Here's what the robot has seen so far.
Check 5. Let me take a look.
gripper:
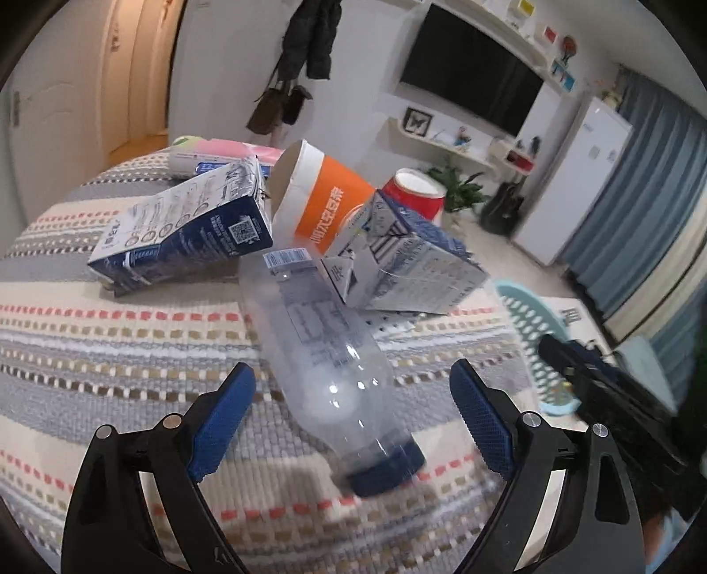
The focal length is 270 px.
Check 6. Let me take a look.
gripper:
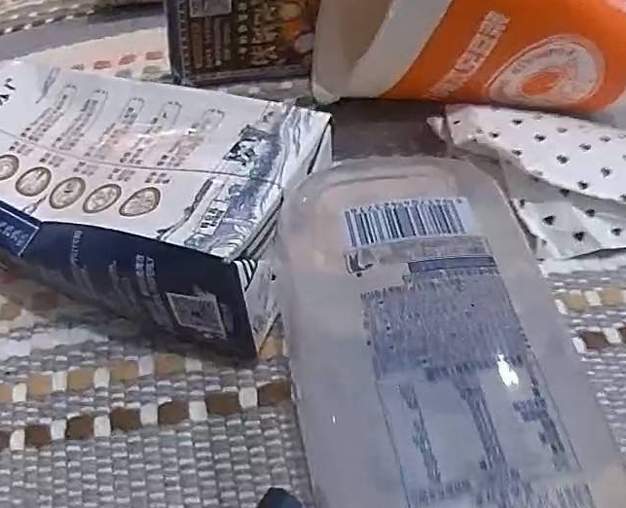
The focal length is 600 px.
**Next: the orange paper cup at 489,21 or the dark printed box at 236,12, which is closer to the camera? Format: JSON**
{"result": "orange paper cup"}

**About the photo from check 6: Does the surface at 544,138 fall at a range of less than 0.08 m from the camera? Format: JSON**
{"result": false}

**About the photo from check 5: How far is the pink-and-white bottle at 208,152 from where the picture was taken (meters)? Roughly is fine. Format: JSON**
{"result_m": 0.22}

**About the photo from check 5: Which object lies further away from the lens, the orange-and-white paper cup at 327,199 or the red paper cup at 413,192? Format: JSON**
{"result": "red paper cup"}

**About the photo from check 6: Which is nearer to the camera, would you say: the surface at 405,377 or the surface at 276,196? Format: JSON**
{"result": "surface at 405,377"}

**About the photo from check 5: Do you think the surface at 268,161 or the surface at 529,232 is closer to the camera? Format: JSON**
{"result": "surface at 268,161"}

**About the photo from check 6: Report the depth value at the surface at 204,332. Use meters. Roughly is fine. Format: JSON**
{"result_m": 0.14}

